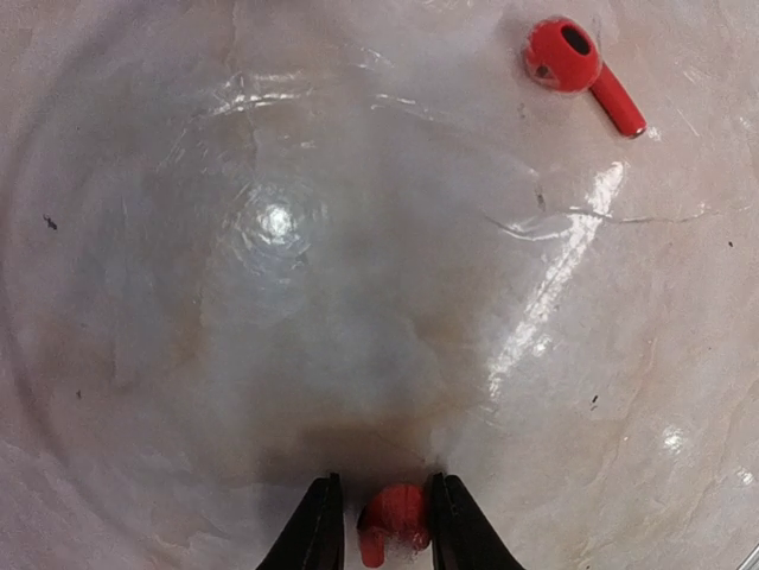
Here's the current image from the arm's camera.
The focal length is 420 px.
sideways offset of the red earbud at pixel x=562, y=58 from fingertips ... 1.3 inches to the right
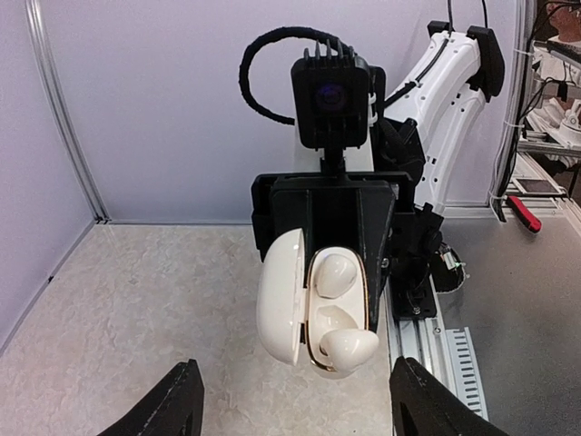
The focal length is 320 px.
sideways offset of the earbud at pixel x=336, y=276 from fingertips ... 0.6 inches to the right
